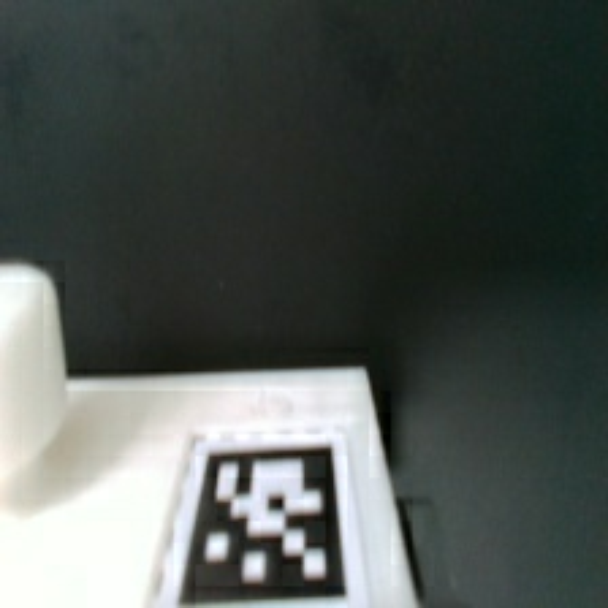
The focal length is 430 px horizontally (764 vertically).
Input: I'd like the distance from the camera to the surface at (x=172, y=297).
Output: about 0.087 meters
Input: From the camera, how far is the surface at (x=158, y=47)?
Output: about 0.079 meters
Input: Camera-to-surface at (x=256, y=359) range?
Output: about 0.089 meters
